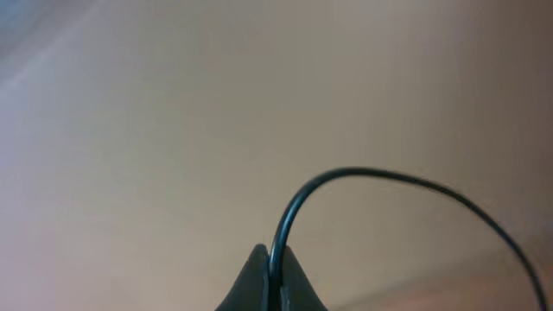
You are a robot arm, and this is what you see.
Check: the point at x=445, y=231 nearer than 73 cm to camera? yes
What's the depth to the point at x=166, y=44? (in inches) The z-distance from the camera to the point at x=166, y=44 is 16 in.
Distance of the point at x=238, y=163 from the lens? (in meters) In this image, the depth of the point at x=238, y=163 is roughly 0.47 m.
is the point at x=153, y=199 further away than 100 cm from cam no
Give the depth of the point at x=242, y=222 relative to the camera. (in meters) In camera coordinates, the point at x=242, y=222 has a depth of 0.53 m.
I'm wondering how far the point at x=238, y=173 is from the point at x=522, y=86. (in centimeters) Between the point at x=522, y=86 and the point at x=238, y=173, the distance is 44 cm.
